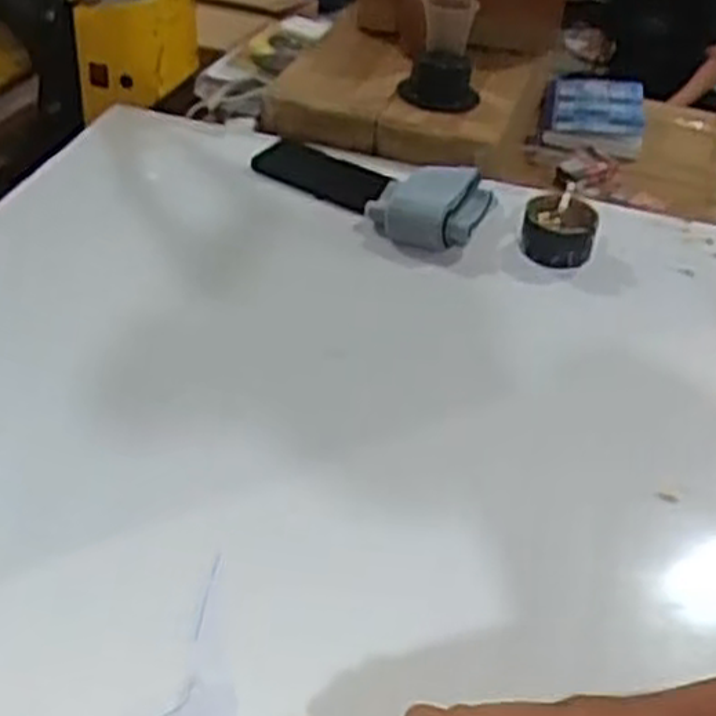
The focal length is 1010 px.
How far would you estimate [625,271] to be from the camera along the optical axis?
1079mm

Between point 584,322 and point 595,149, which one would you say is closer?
point 584,322

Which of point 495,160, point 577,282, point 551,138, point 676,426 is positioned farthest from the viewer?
point 551,138

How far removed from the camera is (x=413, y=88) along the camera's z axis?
1219 millimetres

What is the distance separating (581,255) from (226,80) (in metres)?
0.727

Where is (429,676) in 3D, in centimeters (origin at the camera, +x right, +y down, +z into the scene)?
(4.8, 21.3, 67.8)

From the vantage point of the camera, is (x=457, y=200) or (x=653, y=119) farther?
(x=653, y=119)

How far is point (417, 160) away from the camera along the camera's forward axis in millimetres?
1203

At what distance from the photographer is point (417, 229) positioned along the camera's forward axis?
41.76 inches

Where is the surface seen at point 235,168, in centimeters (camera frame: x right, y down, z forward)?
(-14.3, -22.3, 120.2)

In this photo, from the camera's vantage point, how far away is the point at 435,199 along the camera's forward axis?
108.3cm

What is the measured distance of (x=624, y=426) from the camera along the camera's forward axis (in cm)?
96.6

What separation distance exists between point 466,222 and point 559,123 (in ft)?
1.491

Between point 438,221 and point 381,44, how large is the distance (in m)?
0.608

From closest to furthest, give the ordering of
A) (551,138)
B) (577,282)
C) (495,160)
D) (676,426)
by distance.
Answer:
(676,426)
(577,282)
(495,160)
(551,138)

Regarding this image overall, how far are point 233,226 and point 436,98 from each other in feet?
1.000

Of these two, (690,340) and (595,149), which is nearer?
(690,340)

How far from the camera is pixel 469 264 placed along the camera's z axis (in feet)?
3.456

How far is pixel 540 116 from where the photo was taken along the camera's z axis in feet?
4.446

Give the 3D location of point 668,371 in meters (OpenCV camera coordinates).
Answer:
(0.309, 0.014, 0.991)

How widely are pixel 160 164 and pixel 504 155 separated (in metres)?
0.422

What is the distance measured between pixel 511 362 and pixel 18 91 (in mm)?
853

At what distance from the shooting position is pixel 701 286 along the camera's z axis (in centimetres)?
106.6
